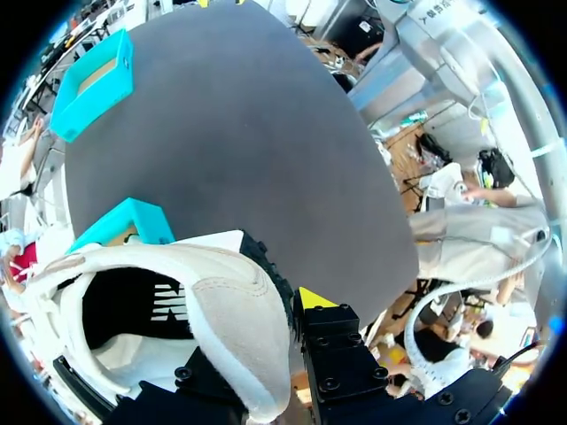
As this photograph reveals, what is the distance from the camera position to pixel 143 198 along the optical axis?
14.07 inches

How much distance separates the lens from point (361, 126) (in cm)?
52.0

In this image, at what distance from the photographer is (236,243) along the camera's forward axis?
0.120 m

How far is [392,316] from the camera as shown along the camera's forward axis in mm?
1434

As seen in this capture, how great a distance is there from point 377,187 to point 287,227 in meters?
0.314

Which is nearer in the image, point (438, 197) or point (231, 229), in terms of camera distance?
point (231, 229)

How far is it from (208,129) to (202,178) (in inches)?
5.06

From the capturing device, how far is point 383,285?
0.507 metres

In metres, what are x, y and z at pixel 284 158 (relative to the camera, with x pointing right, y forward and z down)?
(0.007, 0.449, -0.146)

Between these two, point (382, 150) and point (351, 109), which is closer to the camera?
point (351, 109)

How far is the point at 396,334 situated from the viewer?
1.426 metres

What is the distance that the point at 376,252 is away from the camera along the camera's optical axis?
19.85 inches

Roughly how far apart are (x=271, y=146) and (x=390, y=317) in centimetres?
187.6

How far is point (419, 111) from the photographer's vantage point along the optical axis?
1.920 feet

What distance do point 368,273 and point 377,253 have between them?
0.066m

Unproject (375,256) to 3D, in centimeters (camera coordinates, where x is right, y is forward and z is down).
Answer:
(27.8, 50.2, 11.7)

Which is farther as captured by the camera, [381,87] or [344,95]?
[381,87]

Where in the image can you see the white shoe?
[221, 309]
